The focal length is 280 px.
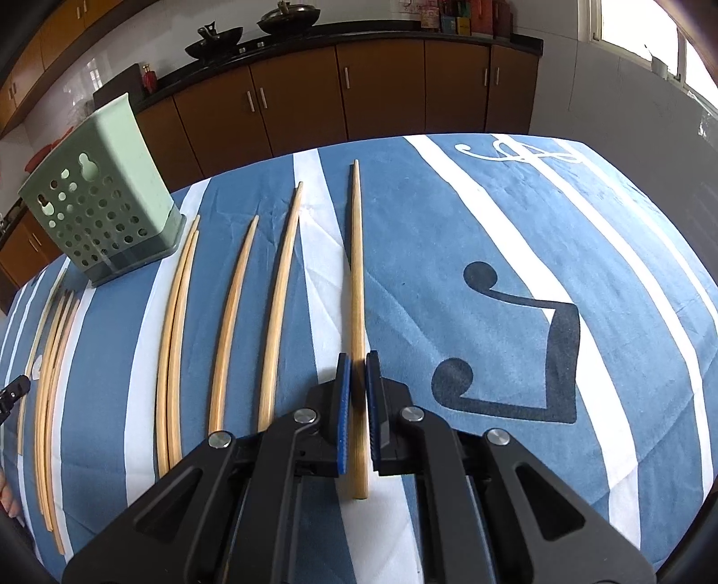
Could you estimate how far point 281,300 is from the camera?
156mm

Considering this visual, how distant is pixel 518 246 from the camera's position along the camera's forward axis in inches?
6.77

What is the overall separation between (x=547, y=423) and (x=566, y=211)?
0.641 feet

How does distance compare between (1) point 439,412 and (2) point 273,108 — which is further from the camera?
(2) point 273,108

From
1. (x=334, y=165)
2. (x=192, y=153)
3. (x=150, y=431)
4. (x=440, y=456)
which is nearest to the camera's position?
(x=440, y=456)

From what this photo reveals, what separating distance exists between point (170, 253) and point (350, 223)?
15.8cm

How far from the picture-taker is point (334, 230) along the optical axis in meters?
0.193

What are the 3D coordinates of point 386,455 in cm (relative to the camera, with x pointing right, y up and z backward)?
(0.8, -4.5, -6.8)

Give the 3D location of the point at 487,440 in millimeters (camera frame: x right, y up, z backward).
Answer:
(37, -42, -65)

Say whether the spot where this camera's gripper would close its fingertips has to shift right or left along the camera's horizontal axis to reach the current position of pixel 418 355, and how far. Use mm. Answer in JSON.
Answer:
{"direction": "right", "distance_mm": 28}

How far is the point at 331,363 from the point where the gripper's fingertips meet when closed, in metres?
0.015

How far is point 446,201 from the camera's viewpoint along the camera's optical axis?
0.206 meters

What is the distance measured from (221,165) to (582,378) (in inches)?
58.42

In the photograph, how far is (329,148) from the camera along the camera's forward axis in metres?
0.281

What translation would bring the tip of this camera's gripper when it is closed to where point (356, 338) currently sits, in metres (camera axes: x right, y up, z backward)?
(-0.002, 0.013, -0.008)

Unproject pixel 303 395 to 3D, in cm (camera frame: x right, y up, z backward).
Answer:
(-2.6, -4.9, -12.4)

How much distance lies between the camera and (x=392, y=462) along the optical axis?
0.067 metres

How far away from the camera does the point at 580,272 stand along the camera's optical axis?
152mm

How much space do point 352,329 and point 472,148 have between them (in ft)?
0.859

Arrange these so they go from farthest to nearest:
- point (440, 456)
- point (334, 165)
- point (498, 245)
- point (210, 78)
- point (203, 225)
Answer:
1. point (210, 78)
2. point (334, 165)
3. point (203, 225)
4. point (498, 245)
5. point (440, 456)

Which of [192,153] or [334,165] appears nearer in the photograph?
[334,165]

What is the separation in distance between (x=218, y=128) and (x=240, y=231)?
1203 millimetres

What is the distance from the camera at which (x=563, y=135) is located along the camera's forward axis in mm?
1045

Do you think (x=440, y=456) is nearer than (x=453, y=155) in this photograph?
Yes

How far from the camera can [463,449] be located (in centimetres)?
6.9

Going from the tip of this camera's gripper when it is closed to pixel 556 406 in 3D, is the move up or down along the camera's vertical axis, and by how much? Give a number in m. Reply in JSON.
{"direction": "down", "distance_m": 0.021}

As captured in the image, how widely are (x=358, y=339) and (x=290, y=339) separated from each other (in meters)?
0.037
